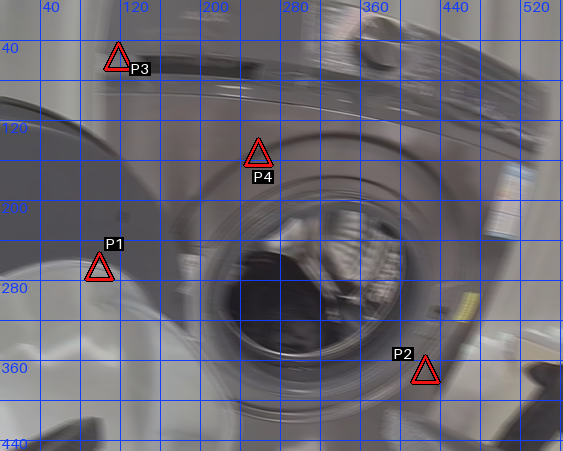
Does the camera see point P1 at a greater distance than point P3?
nope
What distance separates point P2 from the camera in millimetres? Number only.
480
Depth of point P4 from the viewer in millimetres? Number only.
330
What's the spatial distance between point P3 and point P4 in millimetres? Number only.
178
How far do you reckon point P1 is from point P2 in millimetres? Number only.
531
